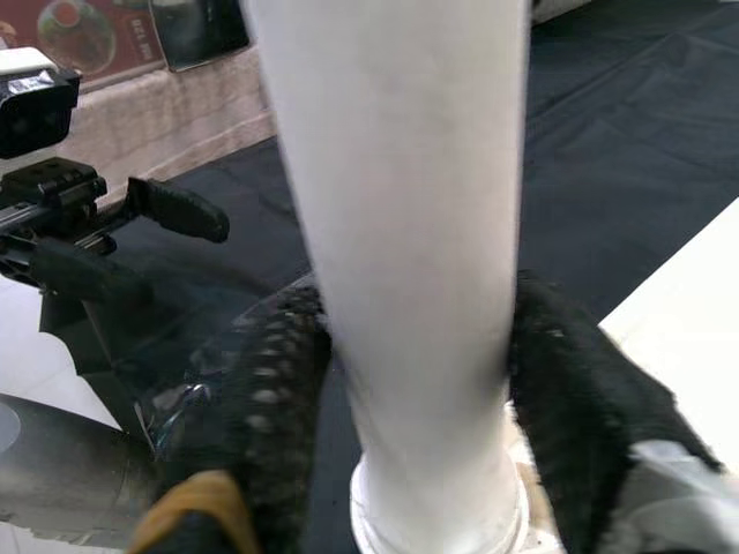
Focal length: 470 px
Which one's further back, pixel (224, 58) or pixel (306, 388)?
Pixel (224, 58)
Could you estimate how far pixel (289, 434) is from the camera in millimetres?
63 mm
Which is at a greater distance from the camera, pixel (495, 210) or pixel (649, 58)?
Pixel (649, 58)
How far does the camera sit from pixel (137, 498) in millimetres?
335 mm
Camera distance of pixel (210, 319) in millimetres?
301 mm
